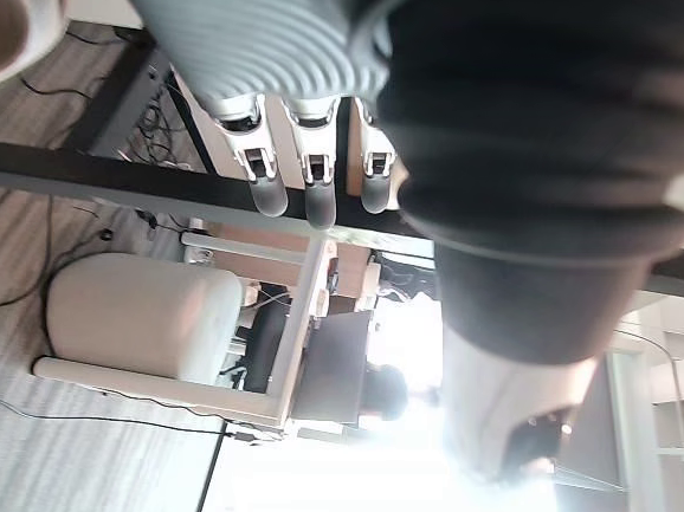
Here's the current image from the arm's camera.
Need depth of the spot at (42,232) from the camera. Tell me briefly.
Answer: 85.6 centimetres or so.
Need depth of the spot at (491,378) from the camera. Tell me briefly.
Answer: 7.3 centimetres or so.
Need depth of the spot at (6,122) from the camera. Tell me briefly.
Answer: 73.8 centimetres or so.
Need depth of the spot at (354,408) from the camera. Tell me briefly.
Answer: 92.5 centimetres or so.
Need depth of the spot at (285,46) from the camera. Tell me briefly.
Answer: 6.7 centimetres or so.
Need depth of the spot at (122,391) from the camera. Tell me briefly.
Answer: 86.2 centimetres or so.
